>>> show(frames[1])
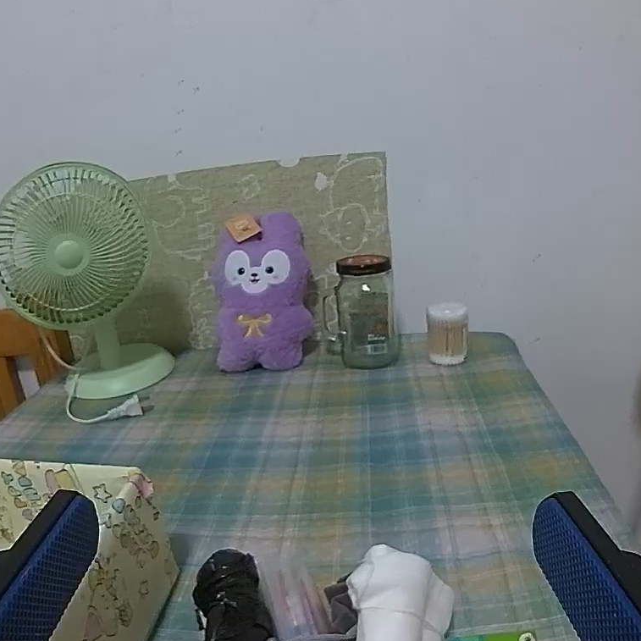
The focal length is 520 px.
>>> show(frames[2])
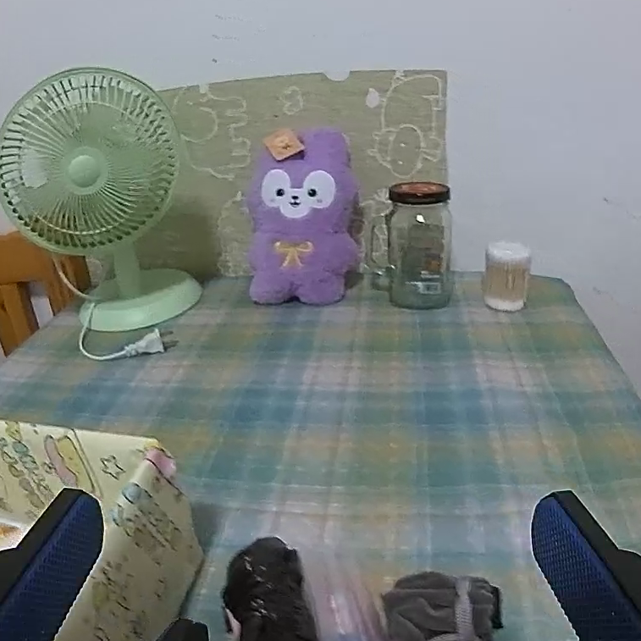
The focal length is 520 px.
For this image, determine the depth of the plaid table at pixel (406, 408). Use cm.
Close to 44.3 centimetres.
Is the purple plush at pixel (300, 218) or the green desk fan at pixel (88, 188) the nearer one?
Looks like the green desk fan.
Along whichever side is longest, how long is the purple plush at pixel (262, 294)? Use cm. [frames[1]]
It's 22.3 centimetres long.
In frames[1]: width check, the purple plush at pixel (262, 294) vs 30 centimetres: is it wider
No.
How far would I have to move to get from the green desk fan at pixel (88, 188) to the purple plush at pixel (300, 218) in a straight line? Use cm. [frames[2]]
The distance is about 25.0 centimetres.
